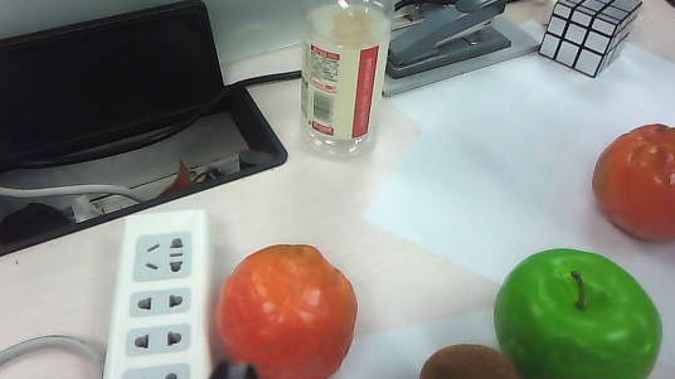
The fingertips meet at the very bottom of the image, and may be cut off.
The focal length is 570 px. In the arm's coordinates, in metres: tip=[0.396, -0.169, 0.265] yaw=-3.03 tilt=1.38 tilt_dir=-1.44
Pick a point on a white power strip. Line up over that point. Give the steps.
White power strip: at (156, 322)
Spot straight below the gripper: below the picture
Error right in the picture: about -0.078 m
Error up in the picture: about 0.131 m
Picture right, in the arm's axes = (cos(yaw), sin(yaw)) = (cos(-3.03), sin(-3.03)) = (-0.994, -0.111)
Picture up, in the arm's axes = (-sin(yaw), cos(yaw)) = (0.111, -0.994)
Move = error right * picture right + error up * picture up = -0.078 * (-0.994, -0.111) + 0.131 * (0.111, -0.994) = (0.092, -0.122) m
Goal = tip + move = (0.396, -0.169) + (0.092, -0.122) = (0.488, -0.291) m
Length of the move = sqrt(0.092^2 + (-0.122)^2) = 0.153 m
Lined up before moving (within 0.02 m)? 0.153 >= 0.02, so no
